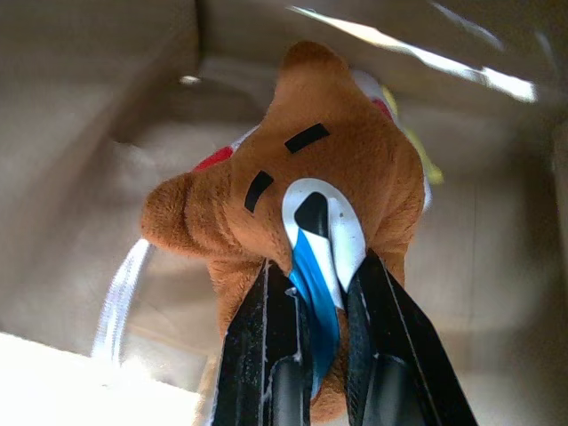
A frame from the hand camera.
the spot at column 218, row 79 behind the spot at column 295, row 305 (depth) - 18 cm
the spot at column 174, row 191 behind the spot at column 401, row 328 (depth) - 3 cm
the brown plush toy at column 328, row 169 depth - 8 cm
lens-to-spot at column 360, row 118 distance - 10 cm
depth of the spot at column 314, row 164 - 8 cm
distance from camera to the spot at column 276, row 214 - 8 cm
